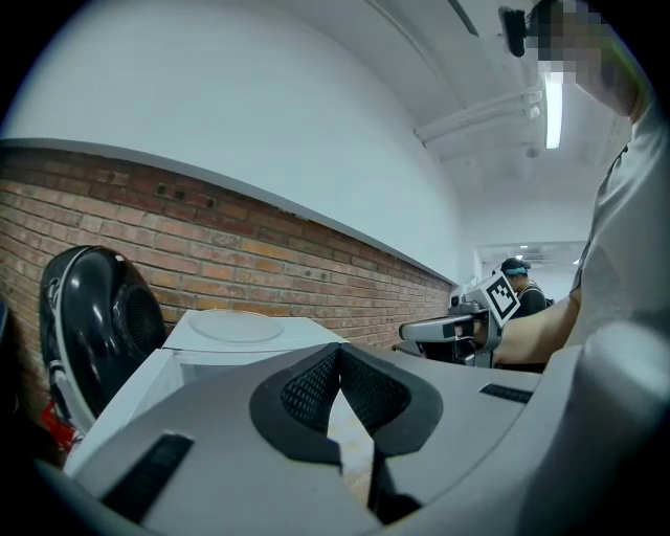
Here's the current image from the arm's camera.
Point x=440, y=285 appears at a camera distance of 1.91 metres.
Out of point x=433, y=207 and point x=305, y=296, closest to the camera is point x=305, y=296.
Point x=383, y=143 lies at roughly 0.85 metres from the camera.
